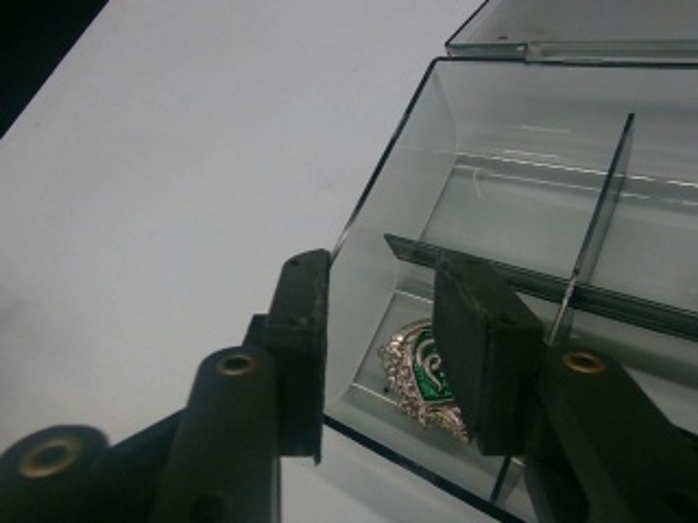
1. From the camera's point of view, is the surface at (417, 129) or the surface at (18, 140) farther away?
the surface at (18, 140)
2. Which has the larger depth value, the surface at (583, 114) or the surface at (234, 149)?
the surface at (234, 149)
3. closer one? the surface at (430, 273) / the surface at (151, 118)
the surface at (430, 273)
4. Between the surface at (18, 140) and the surface at (583, 114), what's the distance?
41.2 centimeters
5. Give the depth of the surface at (354, 49) relative to the camera.
25.4 centimeters
6. From the surface at (417, 129), how far is the surface at (234, 149)?
13.1 centimeters
